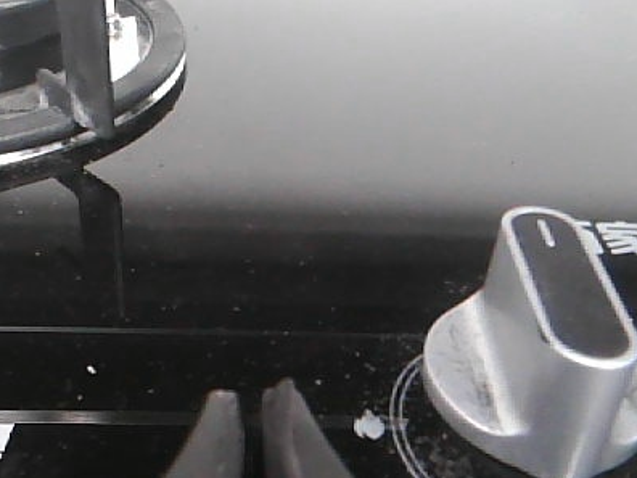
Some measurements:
* **estimated depth of the spot at x=501, y=338:** 15.9 cm.
* **the spot at x=557, y=417 z distance from camera:** 14.8 cm.
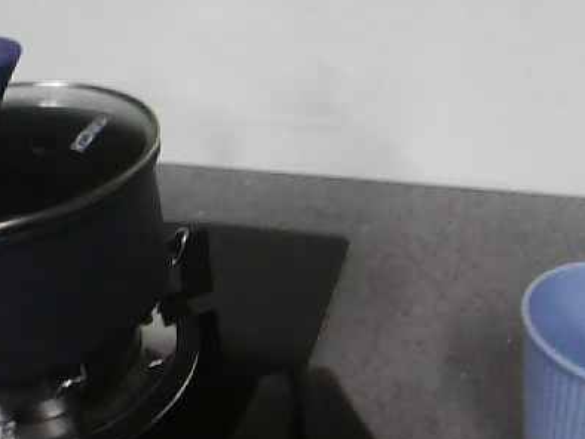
* **estimated depth of the spot at x=196, y=335:** 43.2 cm.
* **the spot at x=507, y=104 z distance from camera:** 54.5 cm.
